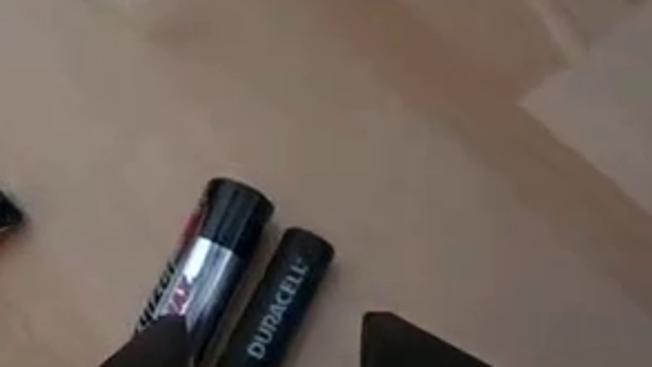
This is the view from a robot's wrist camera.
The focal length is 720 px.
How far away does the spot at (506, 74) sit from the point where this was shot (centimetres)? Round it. Somewhere near 15 centimetres.
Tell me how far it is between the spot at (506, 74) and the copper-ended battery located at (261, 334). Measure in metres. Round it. It's about 0.07 metres.
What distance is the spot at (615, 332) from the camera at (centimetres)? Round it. Close to 13 centimetres.
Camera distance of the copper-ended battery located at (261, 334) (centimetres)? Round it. It's about 13 centimetres away.
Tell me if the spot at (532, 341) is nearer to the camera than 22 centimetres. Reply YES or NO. YES
